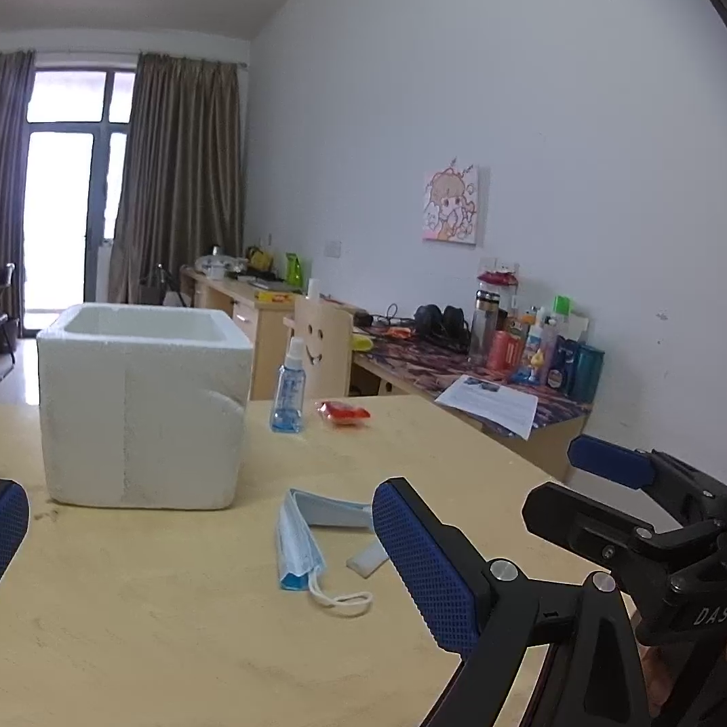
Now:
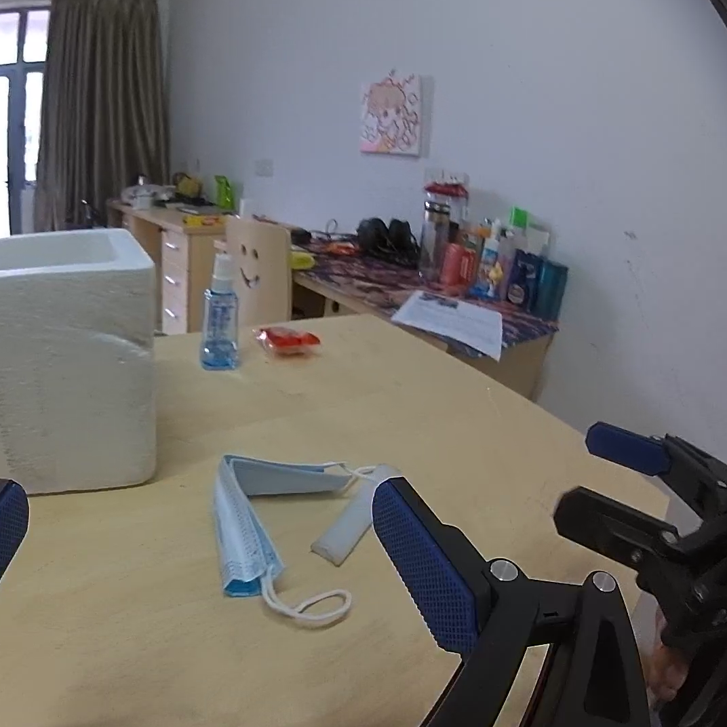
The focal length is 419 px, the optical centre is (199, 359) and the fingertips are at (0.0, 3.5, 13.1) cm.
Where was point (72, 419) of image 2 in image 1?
[180, 453]
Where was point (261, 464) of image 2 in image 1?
[316, 498]
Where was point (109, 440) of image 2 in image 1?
[204, 472]
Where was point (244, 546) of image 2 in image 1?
[298, 552]
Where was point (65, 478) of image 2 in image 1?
[163, 498]
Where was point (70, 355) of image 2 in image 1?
[188, 405]
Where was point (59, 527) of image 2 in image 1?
[154, 533]
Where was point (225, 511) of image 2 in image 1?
[286, 528]
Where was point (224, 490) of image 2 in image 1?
[287, 513]
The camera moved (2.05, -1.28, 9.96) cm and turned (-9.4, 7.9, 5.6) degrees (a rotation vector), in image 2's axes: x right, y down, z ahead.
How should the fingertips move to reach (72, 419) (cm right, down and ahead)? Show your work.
Same point in image 1: (180, 453)
Lens distortion: too large to triangulate
Estimated depth ≈ 25.6 cm
Right of the camera ≈ -8.1 cm
Down from the camera ≈ 3.8 cm
From the fingertips = (right, down, depth) − fingertips = (-8.1, 3.8, 25.6) − (0.0, 3.5, 13.1) = (-8.1, 0.3, 12.5) cm
Between the fingers? no
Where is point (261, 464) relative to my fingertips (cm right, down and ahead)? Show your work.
Same point in image 1: (316, 498)
Lens distortion: too large to triangulate
Estimated depth ≈ 26.2 cm
Right of the camera ≈ 4.0 cm
Down from the camera ≈ 6.8 cm
From the fingertips = (right, down, depth) − fingertips = (4.0, 6.8, 26.2) − (0.0, 3.5, 13.1) = (4.0, 3.3, 13.1) cm
Between the fingers? no
